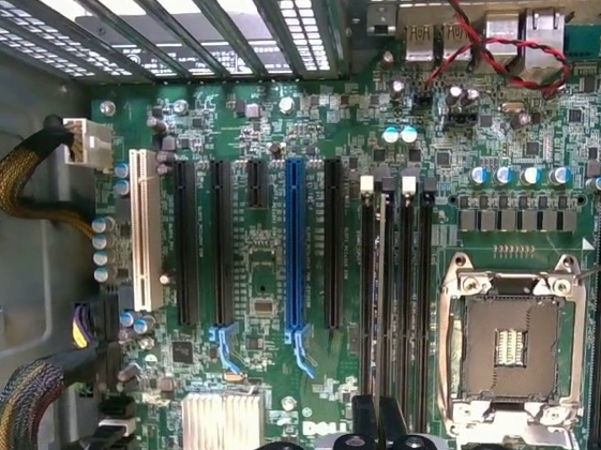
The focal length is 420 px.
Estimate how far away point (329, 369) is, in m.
0.237
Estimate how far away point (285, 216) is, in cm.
22.6
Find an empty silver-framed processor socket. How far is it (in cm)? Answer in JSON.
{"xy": [514, 347], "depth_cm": 22.8}
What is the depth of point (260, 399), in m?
0.237
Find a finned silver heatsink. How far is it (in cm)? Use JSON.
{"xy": [222, 428], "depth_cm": 23.4}
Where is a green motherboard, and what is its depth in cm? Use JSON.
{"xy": [269, 129], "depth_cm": 22.9}
